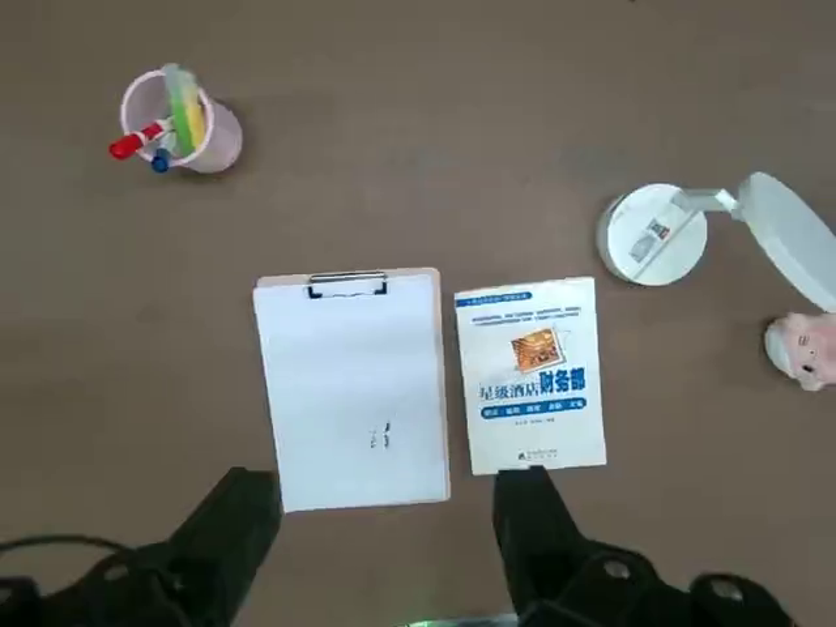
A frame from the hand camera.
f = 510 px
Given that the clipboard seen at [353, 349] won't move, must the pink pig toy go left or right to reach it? left
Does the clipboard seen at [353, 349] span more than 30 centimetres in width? nope
